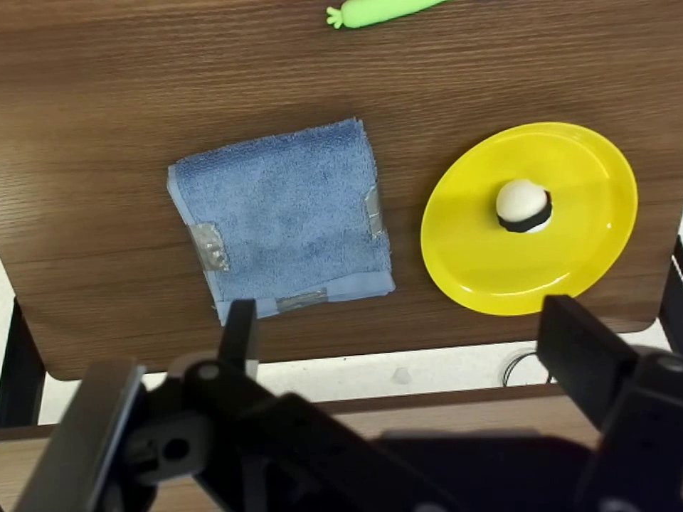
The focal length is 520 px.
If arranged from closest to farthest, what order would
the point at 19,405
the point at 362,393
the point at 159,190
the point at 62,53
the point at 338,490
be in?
the point at 338,490 → the point at 62,53 → the point at 159,190 → the point at 19,405 → the point at 362,393

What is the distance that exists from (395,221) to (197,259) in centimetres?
18.4

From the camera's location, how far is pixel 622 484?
77mm

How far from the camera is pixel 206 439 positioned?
0.104 m

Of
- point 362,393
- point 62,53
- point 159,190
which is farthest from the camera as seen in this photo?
point 362,393

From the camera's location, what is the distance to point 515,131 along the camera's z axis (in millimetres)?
417

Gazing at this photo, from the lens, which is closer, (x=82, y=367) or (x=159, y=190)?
(x=159, y=190)

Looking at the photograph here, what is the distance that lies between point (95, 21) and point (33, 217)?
18.0 cm

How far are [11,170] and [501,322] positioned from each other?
46.2 centimetres

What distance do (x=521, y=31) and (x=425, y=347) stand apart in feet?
0.963

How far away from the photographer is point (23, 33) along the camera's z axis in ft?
1.233

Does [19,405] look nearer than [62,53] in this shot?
No

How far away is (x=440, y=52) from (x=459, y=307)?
23.2 cm

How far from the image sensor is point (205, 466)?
4.14 inches

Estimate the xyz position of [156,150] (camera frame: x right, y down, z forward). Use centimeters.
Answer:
(-15.3, -8.8, 42.4)

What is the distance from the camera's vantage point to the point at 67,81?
0.394m

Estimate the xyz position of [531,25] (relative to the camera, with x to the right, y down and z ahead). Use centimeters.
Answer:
(14.0, -17.1, 39.7)

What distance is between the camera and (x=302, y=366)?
1.395 metres

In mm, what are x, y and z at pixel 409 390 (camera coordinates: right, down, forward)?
(185, 368, 1446)

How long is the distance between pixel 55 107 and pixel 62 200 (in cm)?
8.1

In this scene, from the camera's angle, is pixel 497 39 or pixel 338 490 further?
pixel 497 39

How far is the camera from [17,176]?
0.426 metres

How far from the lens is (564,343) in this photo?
0.147 meters
